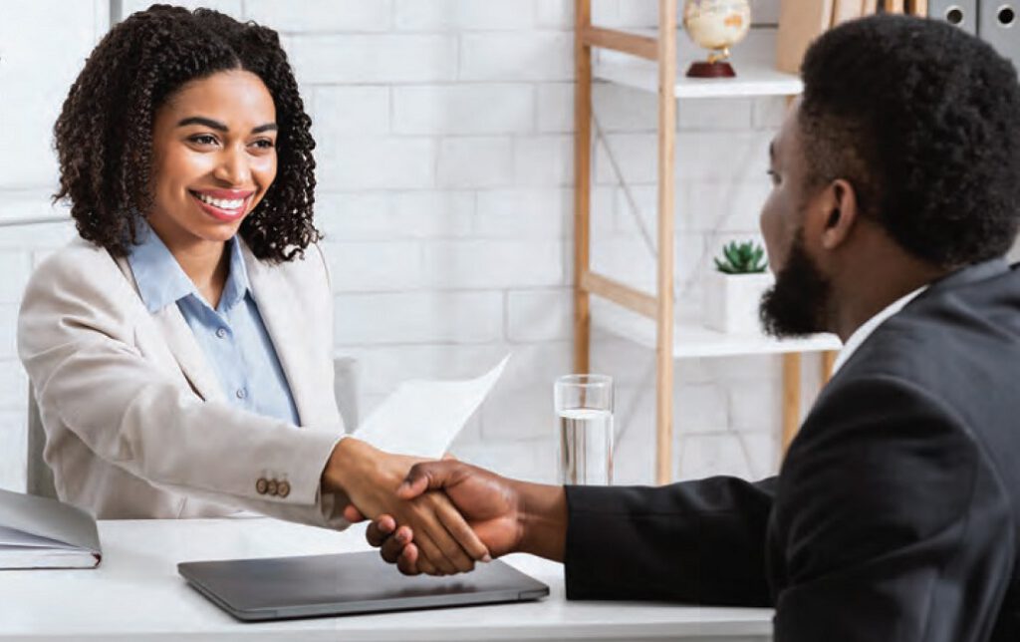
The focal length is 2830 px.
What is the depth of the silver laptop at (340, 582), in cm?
266.9
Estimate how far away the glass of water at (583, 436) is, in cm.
342.4
